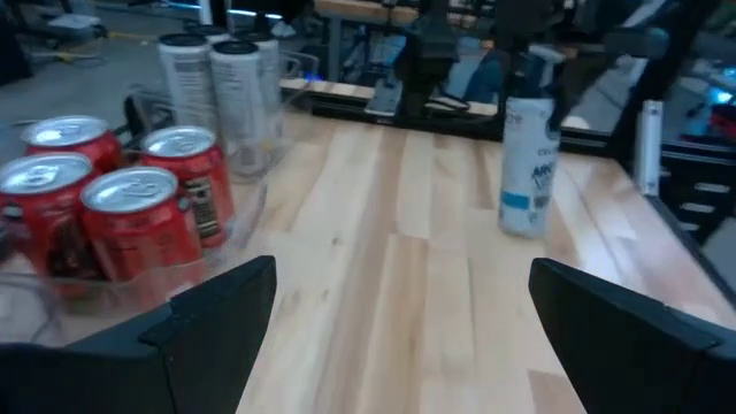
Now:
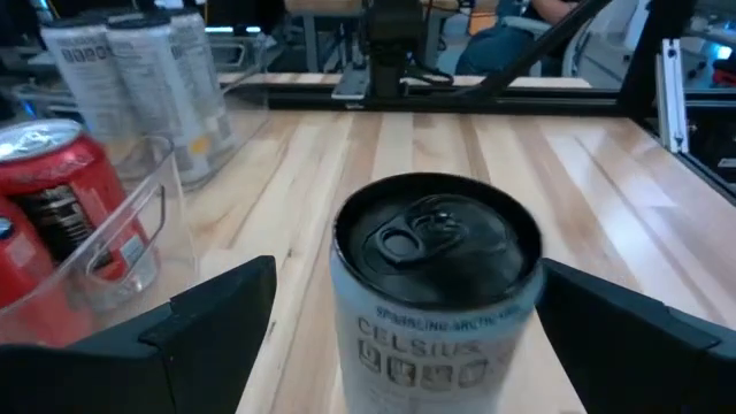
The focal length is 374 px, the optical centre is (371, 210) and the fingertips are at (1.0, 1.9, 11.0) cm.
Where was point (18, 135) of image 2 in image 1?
[171, 137]
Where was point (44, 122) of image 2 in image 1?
[181, 127]
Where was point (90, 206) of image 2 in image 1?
[215, 192]
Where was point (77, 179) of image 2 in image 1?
[212, 173]
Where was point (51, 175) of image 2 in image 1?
[197, 169]
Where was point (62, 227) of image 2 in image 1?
[197, 204]
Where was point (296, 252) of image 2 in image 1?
[340, 241]
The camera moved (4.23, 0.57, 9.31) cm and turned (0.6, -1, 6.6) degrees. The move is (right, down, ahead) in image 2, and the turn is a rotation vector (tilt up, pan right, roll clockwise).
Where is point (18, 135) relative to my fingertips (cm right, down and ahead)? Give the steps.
Match in image 1: (171, 137)
Lens distortion: small
Corrected for the turn = (171, 137) rotated by (-0.6, 1, -6.6) degrees = (173, 165)
Shift in x = 173 - 18 = 155 px
Pixels from centre = 173 - 371 = -198 px
Depth = (focal length × move right - pixels from centre × move ahead) / shift = (374 × 4.23 - (-198) × 9.31) / 155 = (1582.02 - (-1843.38)) / 155 = 3425.4 / 155 = 22.1 cm
Right of the camera ≈ -21.1 cm
Down from the camera ≈ -4.5 cm
From the fingertips = (right, down, depth) - fingertips = (-21.1, -4.5, 22.1) - (1.0, 1.9, 11.0) = (-22.1, -6.4, 11.1) cm
Between the fingers? no
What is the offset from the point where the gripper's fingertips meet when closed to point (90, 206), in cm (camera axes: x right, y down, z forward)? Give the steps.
Match in image 1: (215, 192)
Lens distortion: small
Corrected for the turn = (215, 192) rotated by (-0.6, 1, -6.6) degrees = (222, 214)
Shift in x = 222 - 90 = 132 px
Pixels from centre = 222 - 371 = -149 px
Depth = (focal length × move right - pixels from centre × move ahead) / shift = (374 × 4.23 - (-149) × 9.31) / 132 = (1582.02 - (-1387.19)) / 132 = 2969.21 / 132 = 22.5 cm
Right of the camera ≈ -17.2 cm
Down from the camera ≈ -0.2 cm
From the fingertips = (right, down, depth) - fingertips = (-17.2, -0.2, 22.5) - (1.0, 1.9, 11.0) = (-18.2, -2.1, 11.5) cm
Between the fingers? no
